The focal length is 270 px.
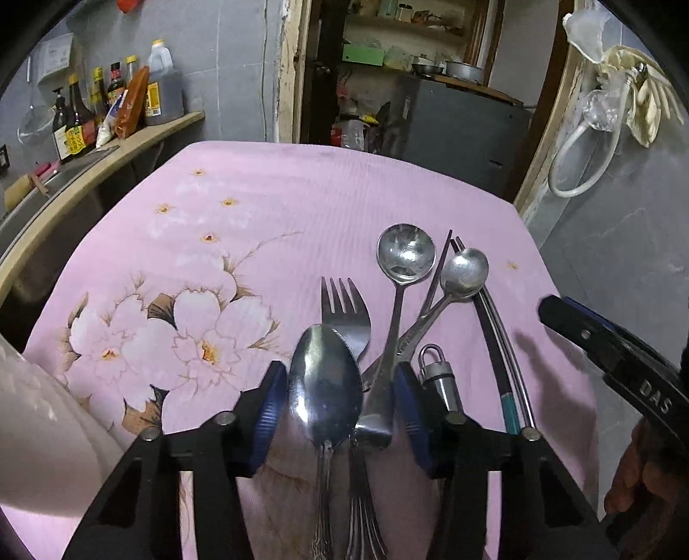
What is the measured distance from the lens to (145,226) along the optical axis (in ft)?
0.602

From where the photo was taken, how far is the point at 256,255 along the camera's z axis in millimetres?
177

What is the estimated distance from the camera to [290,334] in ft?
0.476

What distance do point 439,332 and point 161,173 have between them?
32.5 cm

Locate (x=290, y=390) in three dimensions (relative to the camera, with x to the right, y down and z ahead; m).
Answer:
(-0.022, 0.040, 0.112)

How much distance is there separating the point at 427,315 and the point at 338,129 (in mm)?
1465

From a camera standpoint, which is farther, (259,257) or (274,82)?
(274,82)

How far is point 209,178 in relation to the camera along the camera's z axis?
229mm

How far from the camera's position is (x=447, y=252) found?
207 mm

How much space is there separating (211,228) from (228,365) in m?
0.119

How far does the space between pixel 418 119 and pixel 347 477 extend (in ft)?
3.318

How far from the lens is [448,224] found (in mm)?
233

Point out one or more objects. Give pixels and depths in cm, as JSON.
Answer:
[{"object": "four-tined steel fork", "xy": [345, 310], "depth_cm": 15.2}, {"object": "smaller steel spoon", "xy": [465, 269], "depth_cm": 16.9}, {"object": "large polished steel spoon", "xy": [325, 384], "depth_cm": 10.7}, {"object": "round-bowled steel ladle spoon", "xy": [405, 254], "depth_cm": 17.7}, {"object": "small silver padlock-shaped capsule", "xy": [437, 375], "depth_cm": 12.6}]

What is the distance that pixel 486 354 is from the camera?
0.490ft

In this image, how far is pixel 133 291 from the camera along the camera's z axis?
14.7cm

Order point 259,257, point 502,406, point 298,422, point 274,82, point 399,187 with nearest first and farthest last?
point 298,422 → point 502,406 → point 259,257 → point 399,187 → point 274,82

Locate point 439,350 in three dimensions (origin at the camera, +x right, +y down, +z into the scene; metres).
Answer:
(0.058, 0.029, 0.146)

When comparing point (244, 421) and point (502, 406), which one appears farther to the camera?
point (502, 406)
